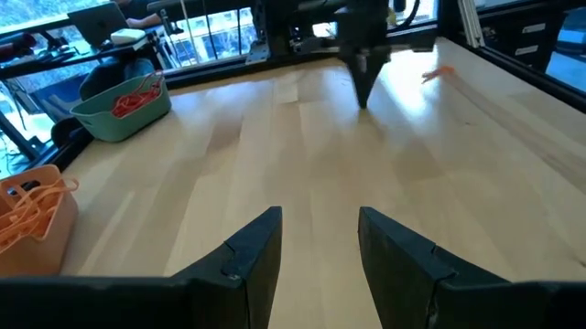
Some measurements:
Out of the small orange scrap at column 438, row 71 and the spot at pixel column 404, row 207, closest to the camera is the spot at pixel column 404, row 207.
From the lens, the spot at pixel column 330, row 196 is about 302 mm away.
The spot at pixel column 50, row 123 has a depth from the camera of 2670 mm.
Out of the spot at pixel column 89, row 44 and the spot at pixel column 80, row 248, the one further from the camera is the spot at pixel column 89, row 44.
